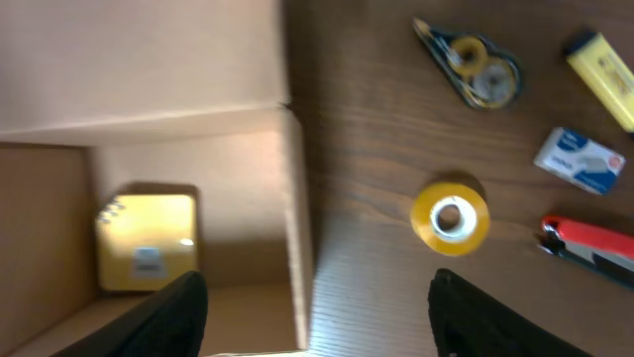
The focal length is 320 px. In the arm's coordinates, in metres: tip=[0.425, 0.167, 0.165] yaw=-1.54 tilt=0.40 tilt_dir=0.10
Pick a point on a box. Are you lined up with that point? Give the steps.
Box: pixel (573, 158)
Spot straight below the gripper: (321, 212)
Offset right in the picture ≈ 0.192 m
Offset up in the picture ≈ 0.045 m
Picture right, in the arm's axes = (cos(yaw), sin(yaw)) = (cos(-1.54), sin(-1.54)) = (0.031, -1.000)
Picture up, in the arm's axes = (-sin(yaw), cos(yaw)) = (1.000, 0.031)
Move = offset right · picture right + offset up · picture up = 0.192 · (0.031, -1.000) + 0.045 · (1.000, 0.031) = (0.051, -0.191) m
New position = tip + move = (0.425, 0.167) + (0.051, -0.191) = (0.476, -0.024) m
Length of the move = √(0.051² + (-0.191)²) = 0.198 m
Lined up (within 0.02 m)? 0.198 ≥ 0.02, so no
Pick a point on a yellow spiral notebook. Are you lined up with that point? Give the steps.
Yellow spiral notebook: pixel (146, 222)
Spot straight below the gripper: (321, 212)
Offset right in the picture ≈ -0.144 m
Offset up in the picture ≈ -0.008 m
Picture right, in the arm's axes = (cos(yaw), sin(yaw)) = (cos(-1.54), sin(-1.54)) = (0.031, -1.000)
Picture up, in the arm's axes = (-sin(yaw), cos(yaw)) = (1.000, 0.031)
Move = offset right · picture right + offset up · picture up = -0.144 · (0.031, -1.000) + (-0.008) · (1.000, 0.031) = (-0.012, 0.144) m
New position = tip + move = (0.425, 0.167) + (-0.012, 0.144) = (0.413, 0.311) m
Length of the move = √((-0.012)² + 0.144²) = 0.144 m
Lined up (within 0.02 m)? 0.144 ≥ 0.02, so no
